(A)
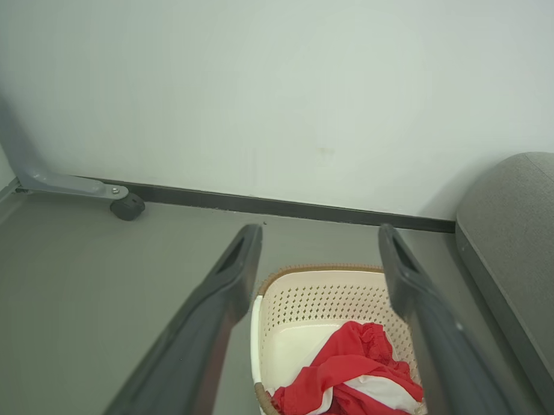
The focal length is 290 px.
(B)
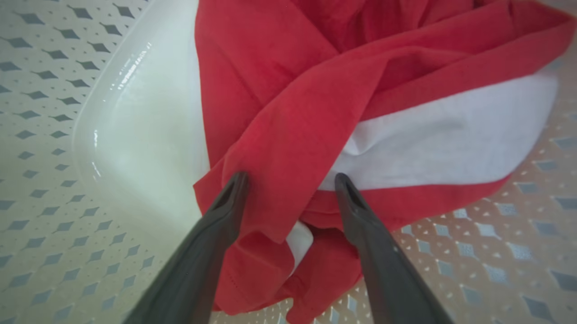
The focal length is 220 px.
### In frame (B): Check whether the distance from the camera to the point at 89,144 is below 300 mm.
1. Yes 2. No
1.

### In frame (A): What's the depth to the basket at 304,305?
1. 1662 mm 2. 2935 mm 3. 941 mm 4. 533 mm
4.

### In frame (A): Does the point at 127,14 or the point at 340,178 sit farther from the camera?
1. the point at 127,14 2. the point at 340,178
2.

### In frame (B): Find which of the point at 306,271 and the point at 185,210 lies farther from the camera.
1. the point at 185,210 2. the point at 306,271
1.

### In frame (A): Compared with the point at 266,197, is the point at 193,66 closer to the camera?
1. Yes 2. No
1.

